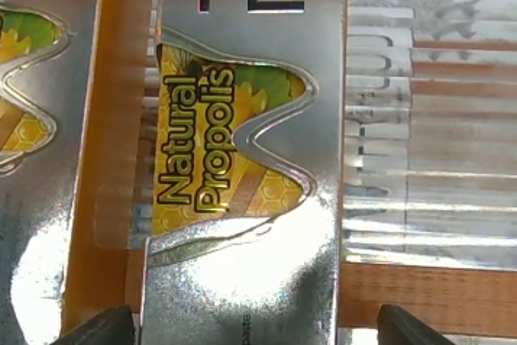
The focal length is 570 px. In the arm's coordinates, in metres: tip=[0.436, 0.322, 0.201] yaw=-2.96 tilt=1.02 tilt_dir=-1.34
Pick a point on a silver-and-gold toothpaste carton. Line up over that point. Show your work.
Silver-and-gold toothpaste carton: pixel (236, 344)
Spot straight below the gripper: (253, 318)
Offset right in the picture ≈ -0.002 m
Offset up in the picture ≈ -0.007 m
Picture right, in the arm's axes = (cos(yaw), sin(yaw)) = (cos(-2.96), sin(-2.96)) = (-0.984, -0.181)
Picture up, in the arm's axes = (-sin(yaw), cos(yaw)) = (0.181, -0.984)
Move = offset right * picture right + offset up * picture up = -0.002 * (-0.984, -0.181) + (-0.007) * (0.181, -0.984) = (0.001, 0.007) m
New position = tip + move = (0.436, 0.322) + (0.001, 0.007) = (0.437, 0.329) m
Length of the move = sqrt(0.001^2 + 0.007^2) = 0.007 m
Lined up before the move (within 0.02 m)? 0.007 < 0.02, so yes
